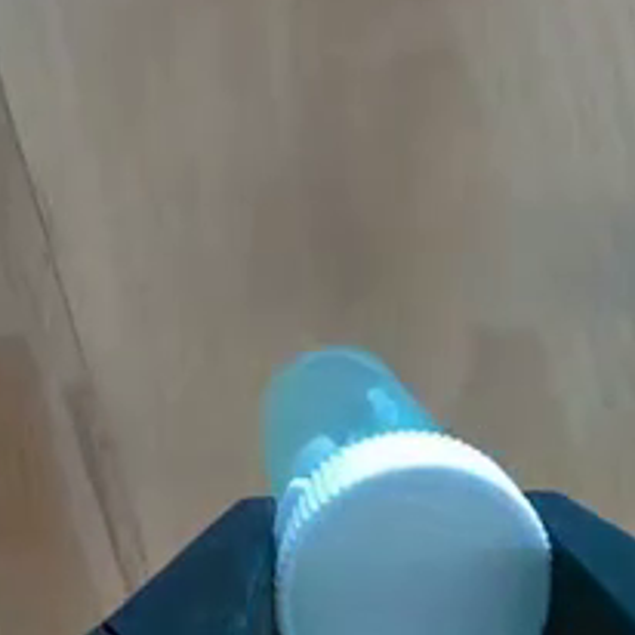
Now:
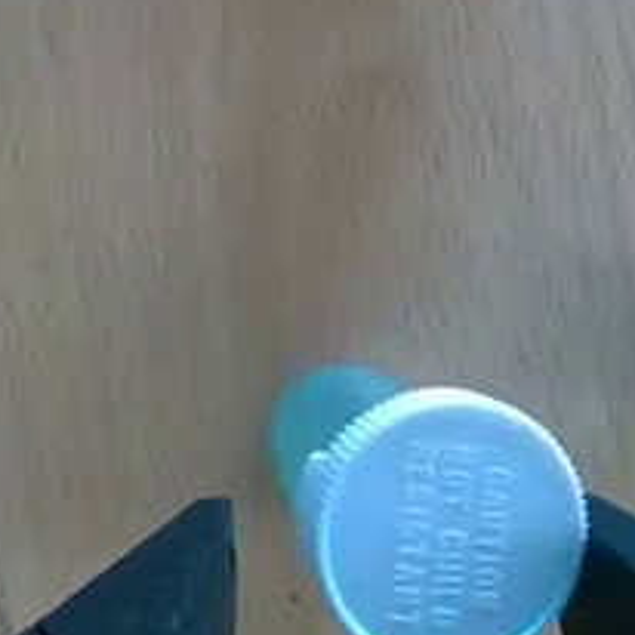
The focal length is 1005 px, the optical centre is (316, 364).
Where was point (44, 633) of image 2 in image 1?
on the gripper
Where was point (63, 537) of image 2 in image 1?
[181, 453]
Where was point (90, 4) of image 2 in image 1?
[187, 12]
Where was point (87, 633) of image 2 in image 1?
on the gripper
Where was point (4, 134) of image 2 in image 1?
[122, 121]
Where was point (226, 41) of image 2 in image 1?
[298, 36]
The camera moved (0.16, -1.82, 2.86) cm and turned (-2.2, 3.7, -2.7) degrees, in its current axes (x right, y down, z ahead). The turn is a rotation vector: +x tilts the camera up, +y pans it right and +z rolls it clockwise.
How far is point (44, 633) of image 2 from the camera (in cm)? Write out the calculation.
Same point in image 1: it moves with the camera, so can't triangulate
Estimated depth ≈ 7.3 cm
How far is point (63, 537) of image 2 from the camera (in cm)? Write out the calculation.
Same point in image 1: (181, 453)
Lens distortion: small
Corrected for the turn = (181, 453) rotated by (2.2, -3.7, 2.7) degrees = (112, 407)
Shift in y = 407 - 537 = -130 px
Pixels from centre = 407 - 364 = 43 px
Depth = (focal length × move down - pixels from centre × move ahead) / shift = (1005 × (-1.82) - 43 × 2.86) / (-130) = (-1829.1 - 122.98) / (-130) = -1952.08 / (-130) = 15.0 cm
